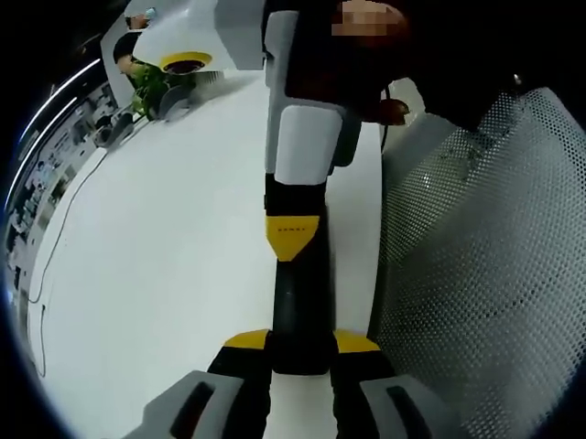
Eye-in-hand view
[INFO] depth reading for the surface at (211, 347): 11.7cm
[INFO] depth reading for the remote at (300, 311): 10.9cm
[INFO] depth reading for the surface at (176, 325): 12.5cm
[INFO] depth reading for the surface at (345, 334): 9.4cm
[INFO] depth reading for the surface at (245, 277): 14.7cm
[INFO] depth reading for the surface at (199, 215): 18.2cm
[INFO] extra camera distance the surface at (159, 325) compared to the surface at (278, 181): 5.2cm
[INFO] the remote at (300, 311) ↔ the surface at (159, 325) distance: 13.2cm
